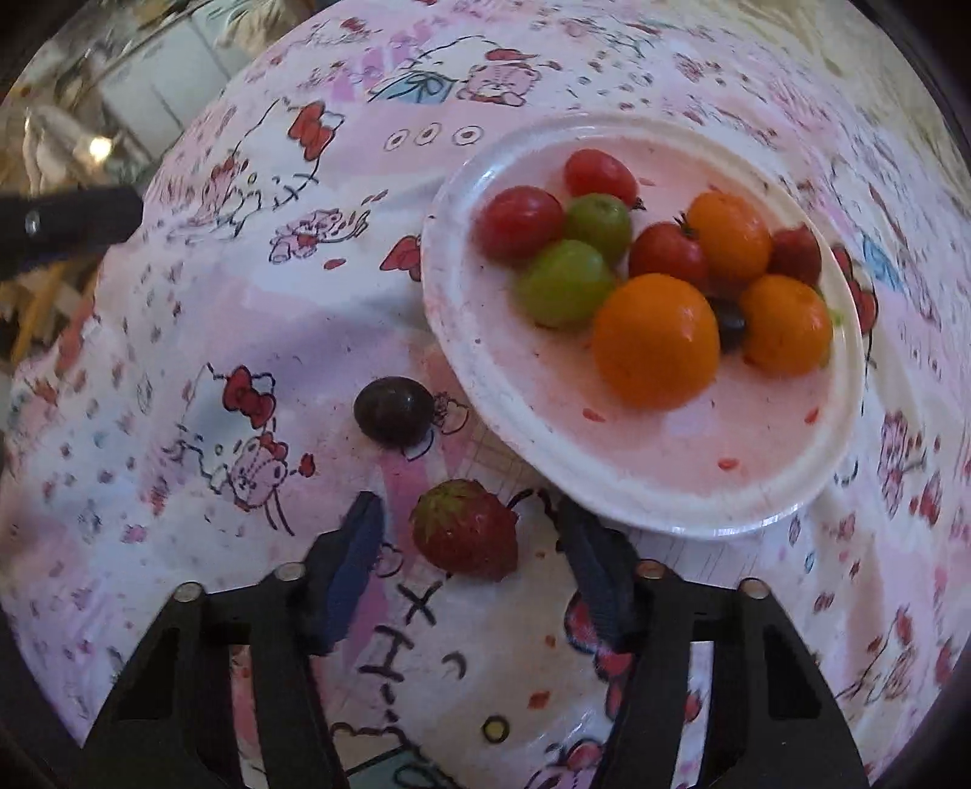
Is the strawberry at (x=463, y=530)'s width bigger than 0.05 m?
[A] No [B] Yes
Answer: [A]
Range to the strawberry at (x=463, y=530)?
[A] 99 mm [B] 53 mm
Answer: [A]
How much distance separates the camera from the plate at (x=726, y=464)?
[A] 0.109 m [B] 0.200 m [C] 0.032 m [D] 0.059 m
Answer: [A]
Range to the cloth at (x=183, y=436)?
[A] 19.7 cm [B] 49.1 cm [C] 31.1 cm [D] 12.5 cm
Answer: [D]
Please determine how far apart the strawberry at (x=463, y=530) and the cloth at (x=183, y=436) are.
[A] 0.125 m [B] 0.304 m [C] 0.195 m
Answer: [A]
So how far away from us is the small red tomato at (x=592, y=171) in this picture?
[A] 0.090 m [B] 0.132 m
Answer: [B]
